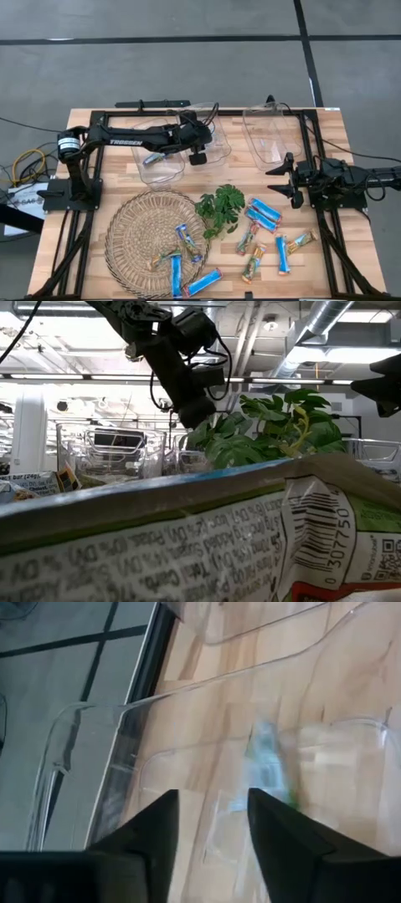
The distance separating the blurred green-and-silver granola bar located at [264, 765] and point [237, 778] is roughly 1.1 inches.
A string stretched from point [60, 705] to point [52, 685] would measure 10.2 inches.
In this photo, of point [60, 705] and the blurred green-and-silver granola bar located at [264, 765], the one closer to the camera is the blurred green-and-silver granola bar located at [264, 765].
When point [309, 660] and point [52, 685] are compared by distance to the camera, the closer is point [309, 660].
